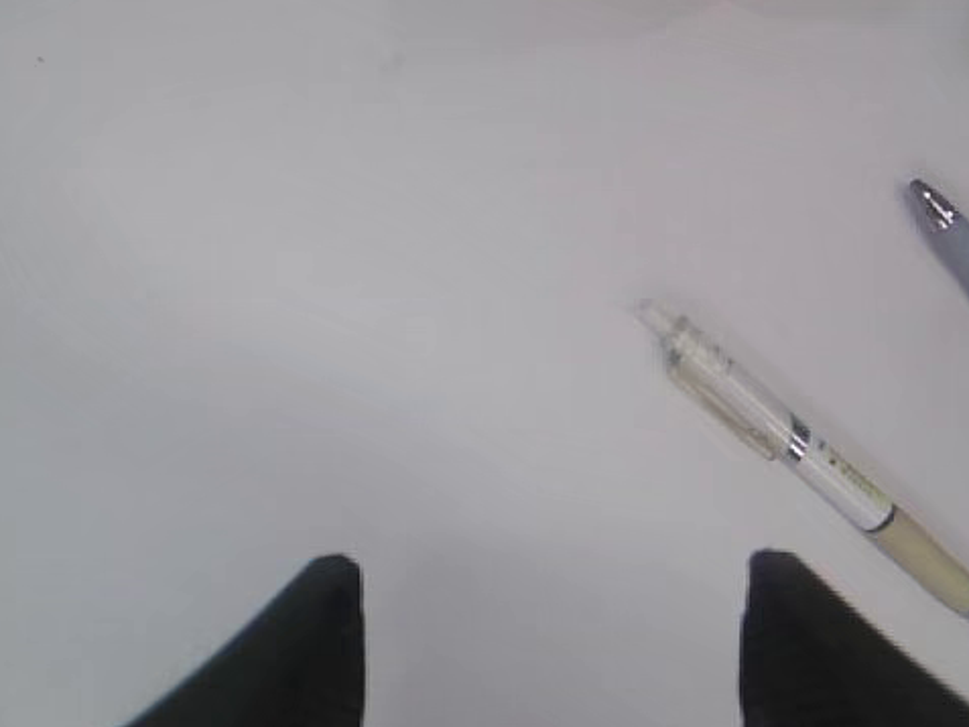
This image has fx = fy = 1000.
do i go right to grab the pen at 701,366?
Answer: Yes.
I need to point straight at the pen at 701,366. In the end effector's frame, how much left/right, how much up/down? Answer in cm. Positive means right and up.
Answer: (4.3, -2.9)
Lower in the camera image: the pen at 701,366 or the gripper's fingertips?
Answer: The gripper's fingertips.
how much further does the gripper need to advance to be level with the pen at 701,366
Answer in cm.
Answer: 16.1
